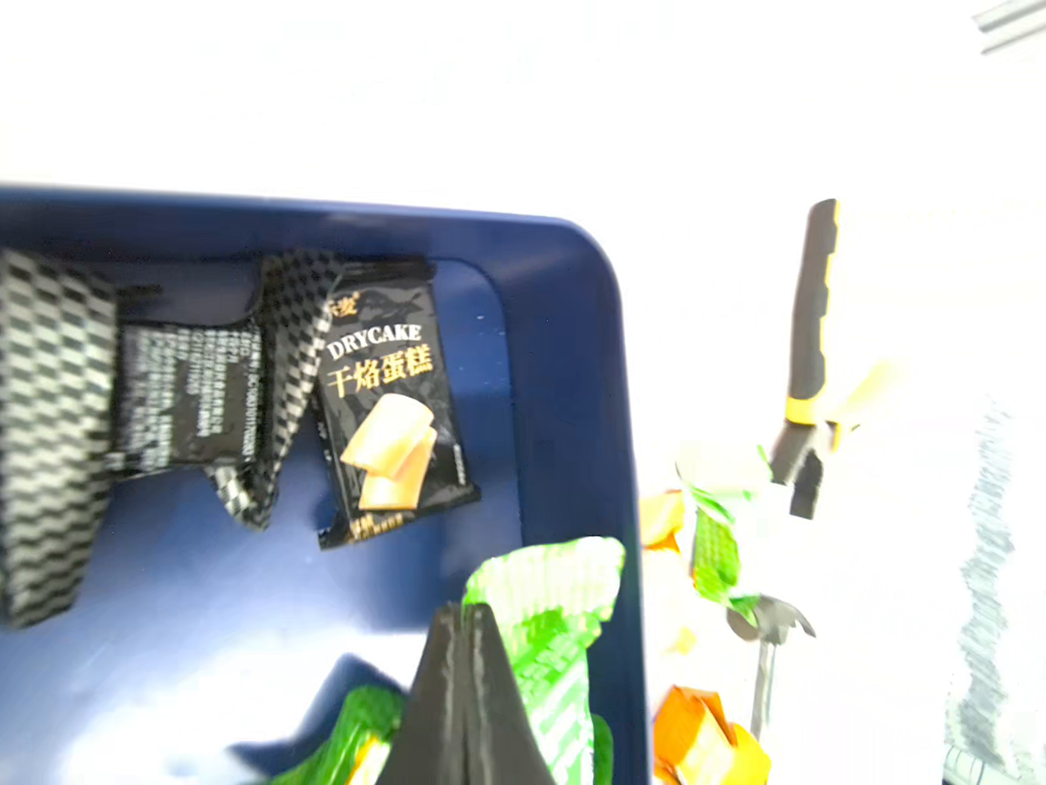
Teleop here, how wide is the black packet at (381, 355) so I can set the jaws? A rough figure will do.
4 centimeters
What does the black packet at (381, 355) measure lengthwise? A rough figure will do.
7 centimeters
